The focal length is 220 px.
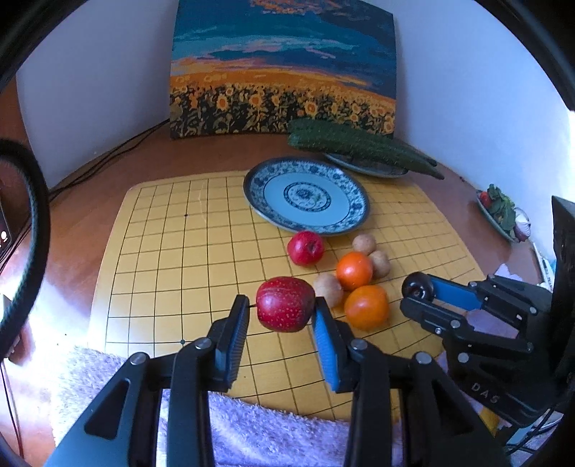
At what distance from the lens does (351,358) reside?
0.237ft

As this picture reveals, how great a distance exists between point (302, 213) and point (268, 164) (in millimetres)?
92

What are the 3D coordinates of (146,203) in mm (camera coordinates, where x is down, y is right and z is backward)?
(-49, -158, -226)

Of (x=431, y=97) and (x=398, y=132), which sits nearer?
(x=431, y=97)

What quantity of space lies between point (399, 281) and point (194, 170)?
296mm

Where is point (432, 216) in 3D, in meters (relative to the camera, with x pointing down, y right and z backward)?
(-0.044, 0.237, -0.275)

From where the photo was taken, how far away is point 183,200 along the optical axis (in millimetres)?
234

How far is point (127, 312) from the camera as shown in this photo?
14.4 cm

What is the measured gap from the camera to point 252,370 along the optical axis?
5.23 inches

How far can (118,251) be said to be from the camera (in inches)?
7.08

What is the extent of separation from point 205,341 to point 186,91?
1.390 feet

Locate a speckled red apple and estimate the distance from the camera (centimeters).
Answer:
(285,303), 10.0 centimeters

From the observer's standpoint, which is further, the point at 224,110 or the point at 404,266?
the point at 224,110

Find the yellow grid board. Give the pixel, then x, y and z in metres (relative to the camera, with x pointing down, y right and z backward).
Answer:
(161, 259), at (0.013, -0.107, -0.181)

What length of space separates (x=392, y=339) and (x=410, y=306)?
0.039m

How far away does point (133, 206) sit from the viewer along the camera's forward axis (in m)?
0.222

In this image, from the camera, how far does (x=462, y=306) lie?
124 millimetres

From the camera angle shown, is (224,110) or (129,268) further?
(224,110)

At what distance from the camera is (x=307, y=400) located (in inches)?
4.76
